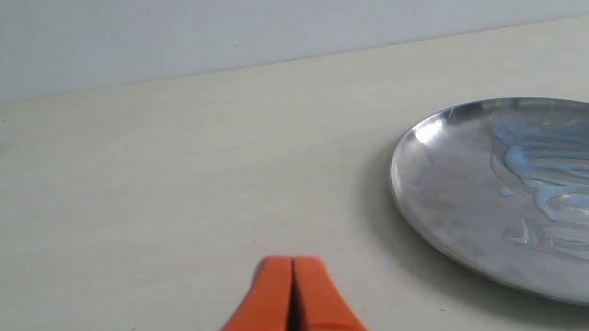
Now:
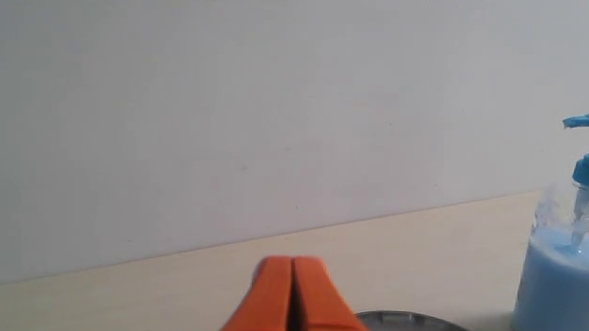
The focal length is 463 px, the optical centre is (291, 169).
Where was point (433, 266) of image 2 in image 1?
[581, 64]
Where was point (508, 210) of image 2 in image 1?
out of view
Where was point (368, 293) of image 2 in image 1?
[499, 88]
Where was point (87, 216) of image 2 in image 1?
[196, 12]
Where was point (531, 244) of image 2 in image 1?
out of view
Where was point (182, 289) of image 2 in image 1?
[291, 87]
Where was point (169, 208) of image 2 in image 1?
[276, 7]
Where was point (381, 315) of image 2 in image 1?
[515, 102]
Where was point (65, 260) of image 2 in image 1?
[179, 62]
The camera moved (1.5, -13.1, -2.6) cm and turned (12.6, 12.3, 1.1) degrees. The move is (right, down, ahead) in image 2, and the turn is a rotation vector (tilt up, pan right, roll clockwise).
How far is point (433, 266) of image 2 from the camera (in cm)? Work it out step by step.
Same point in image 1: (581, 64)
Lens distortion: small
With the camera's turn undone = (581, 64) rotated by (-12.6, -12.3, -1.1) degrees = (451, 169)
Shift in y = 169 - 266 = -97 px
Pixels from centre = 169 - 169 = 0 px
Depth = (focal length * move down - pixels from centre * move ahead) / shift = (463 * (-13.1) - 0 * (-2.6)) / (-97) = (-6065.3 - 0) / (-97) = -6065.3 / (-97) = 62.5 cm
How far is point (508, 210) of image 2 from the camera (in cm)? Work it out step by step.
Same point in image 1: out of view, so can't triangulate
Depth ~ 76.9 cm
